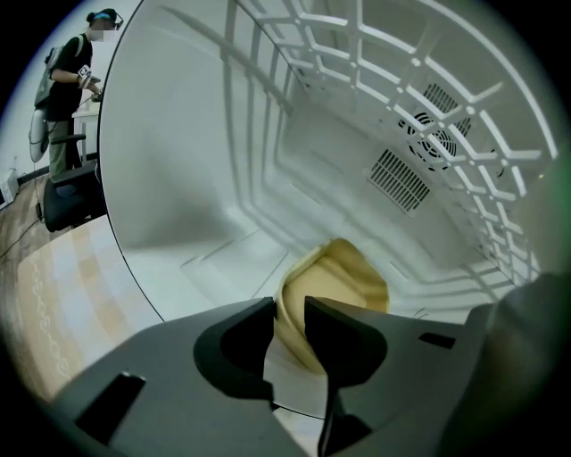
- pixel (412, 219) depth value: 16.9 centimeters.
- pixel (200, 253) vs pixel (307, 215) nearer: Pixel (200, 253).
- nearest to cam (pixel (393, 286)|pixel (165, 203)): Pixel (165, 203).
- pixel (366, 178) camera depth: 17.8 centimeters.
